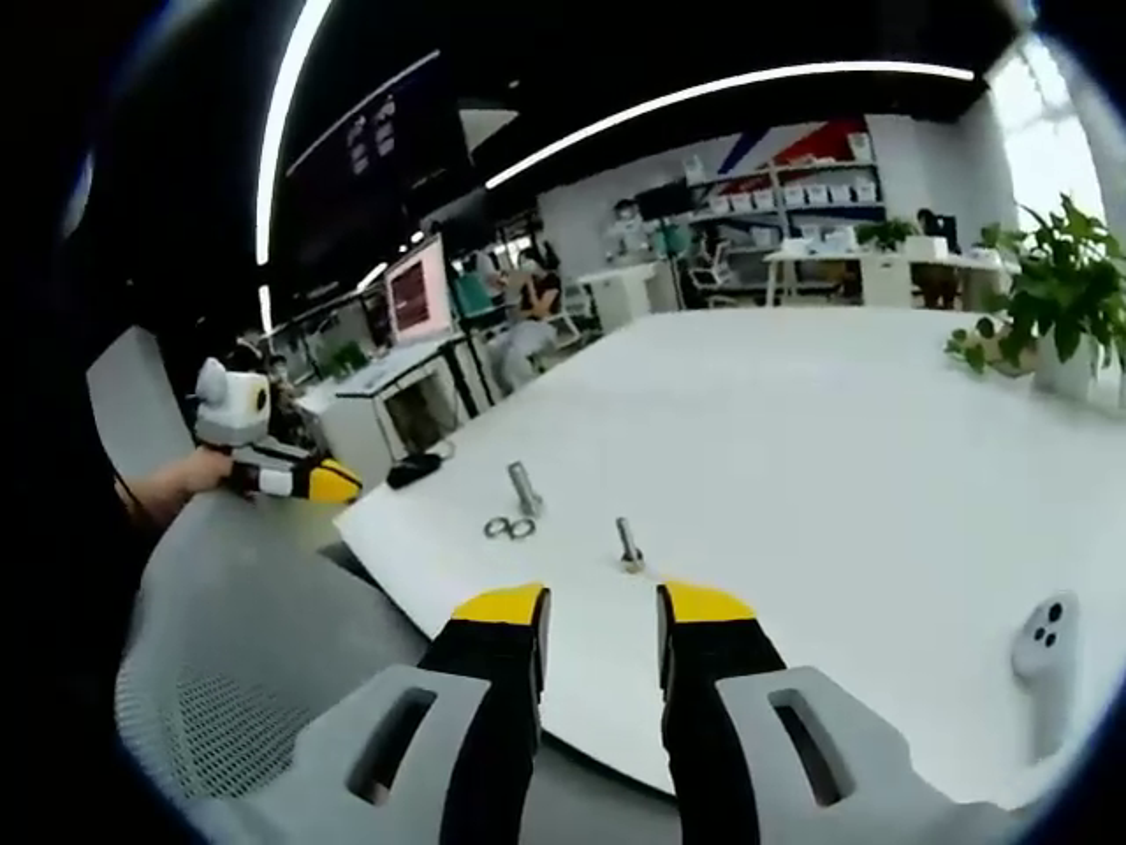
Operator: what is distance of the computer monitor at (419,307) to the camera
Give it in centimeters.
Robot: 84.4 centimetres or so.
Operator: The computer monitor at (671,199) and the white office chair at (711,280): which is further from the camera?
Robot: The farther one is the white office chair.
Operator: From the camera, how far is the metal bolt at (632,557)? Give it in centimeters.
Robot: Roughly 31.6 centimetres from the viewpoint.
